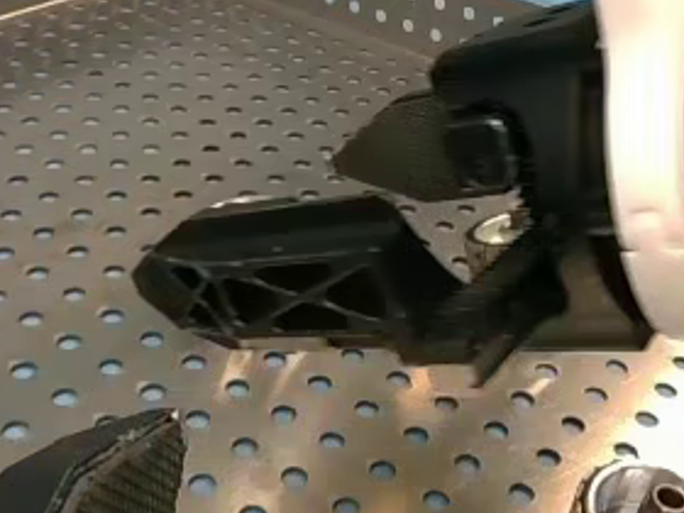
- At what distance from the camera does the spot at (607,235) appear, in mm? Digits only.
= 150
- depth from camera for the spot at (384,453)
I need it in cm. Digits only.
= 22.6
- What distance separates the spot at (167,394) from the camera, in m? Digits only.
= 0.237
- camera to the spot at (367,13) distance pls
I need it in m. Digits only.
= 0.425
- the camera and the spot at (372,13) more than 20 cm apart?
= yes
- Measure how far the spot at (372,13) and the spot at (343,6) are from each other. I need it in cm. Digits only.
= 1.5
